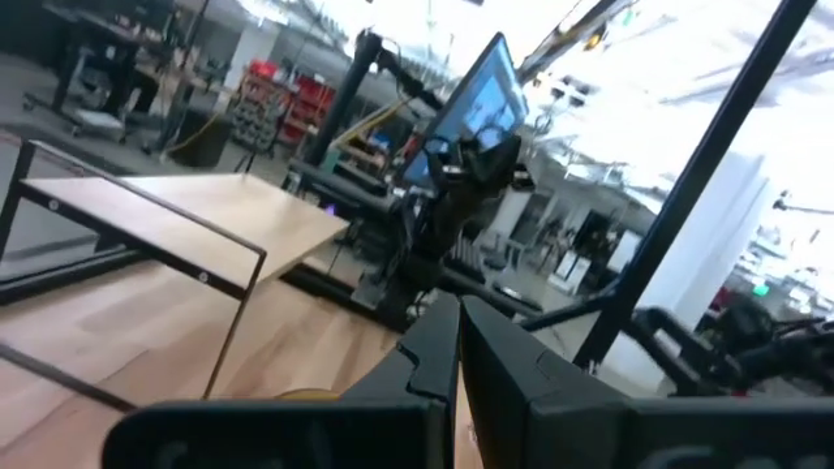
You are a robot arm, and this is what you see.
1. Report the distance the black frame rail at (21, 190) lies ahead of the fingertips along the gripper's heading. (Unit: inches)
9.1 inches
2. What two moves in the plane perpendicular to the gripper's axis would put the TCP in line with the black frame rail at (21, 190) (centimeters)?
left: 33.2 centimeters, down: 2.3 centimeters
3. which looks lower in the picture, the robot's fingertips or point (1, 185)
the robot's fingertips
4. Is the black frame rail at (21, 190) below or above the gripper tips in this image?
above
